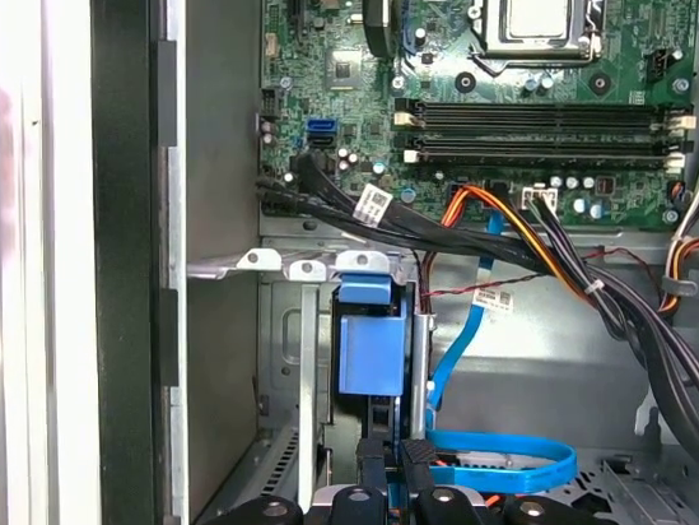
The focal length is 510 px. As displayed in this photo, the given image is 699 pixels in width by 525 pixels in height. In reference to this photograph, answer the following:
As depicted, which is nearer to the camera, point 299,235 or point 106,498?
point 106,498

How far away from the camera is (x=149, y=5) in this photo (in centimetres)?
15.2

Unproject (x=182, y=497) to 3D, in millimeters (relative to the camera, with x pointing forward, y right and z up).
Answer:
(170, -56, -80)

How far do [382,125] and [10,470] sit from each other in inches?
14.31

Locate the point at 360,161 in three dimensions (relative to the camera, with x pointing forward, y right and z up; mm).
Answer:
(303, 7, 60)

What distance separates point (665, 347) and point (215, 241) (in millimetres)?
212

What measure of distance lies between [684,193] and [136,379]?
0.964 ft

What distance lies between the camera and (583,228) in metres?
0.296

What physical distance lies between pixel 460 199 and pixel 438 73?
83mm

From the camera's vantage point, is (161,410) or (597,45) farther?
(597,45)

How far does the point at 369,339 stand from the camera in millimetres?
168

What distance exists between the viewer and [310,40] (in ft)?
0.994

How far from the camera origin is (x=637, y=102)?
0.283m

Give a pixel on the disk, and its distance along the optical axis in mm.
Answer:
[369,351], 168 mm

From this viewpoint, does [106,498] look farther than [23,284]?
No

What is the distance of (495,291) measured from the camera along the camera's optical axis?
0.857 ft

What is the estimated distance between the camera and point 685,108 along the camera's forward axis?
0.879 feet

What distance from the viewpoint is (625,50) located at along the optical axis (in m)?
0.282
